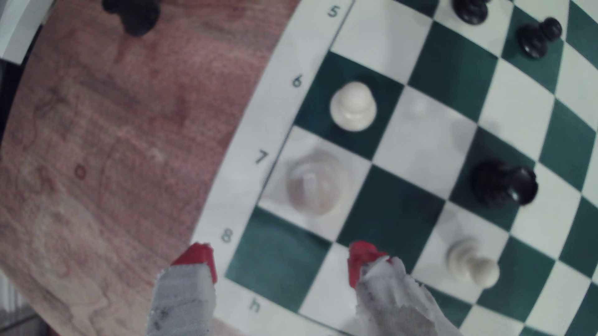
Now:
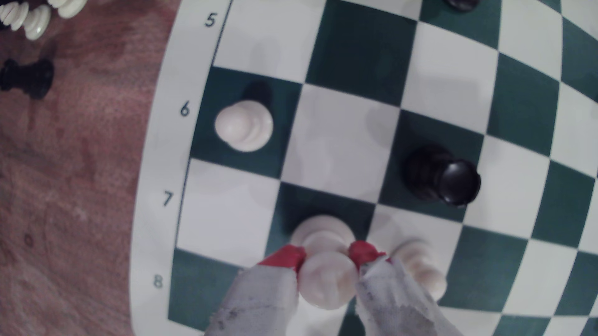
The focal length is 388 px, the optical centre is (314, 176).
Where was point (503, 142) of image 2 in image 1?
[549, 171]
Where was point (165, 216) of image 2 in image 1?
[253, 173]
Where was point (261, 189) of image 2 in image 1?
[353, 166]
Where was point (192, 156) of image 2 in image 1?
[295, 123]
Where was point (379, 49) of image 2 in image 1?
[469, 73]
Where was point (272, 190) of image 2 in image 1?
[363, 169]
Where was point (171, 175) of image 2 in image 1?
[270, 136]
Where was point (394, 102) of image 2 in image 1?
[474, 118]
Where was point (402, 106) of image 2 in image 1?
[478, 123]
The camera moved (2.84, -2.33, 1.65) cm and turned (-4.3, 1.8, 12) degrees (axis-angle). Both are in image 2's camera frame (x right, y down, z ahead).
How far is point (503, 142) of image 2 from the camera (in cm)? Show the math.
Same point in image 1: (549, 171)
Lens distortion: too large to triangulate
Depth ≈ 14.0 cm
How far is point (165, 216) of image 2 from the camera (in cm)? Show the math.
Same point in image 1: (253, 173)
Lens distortion: too large to triangulate
Depth ≈ 14.4 cm
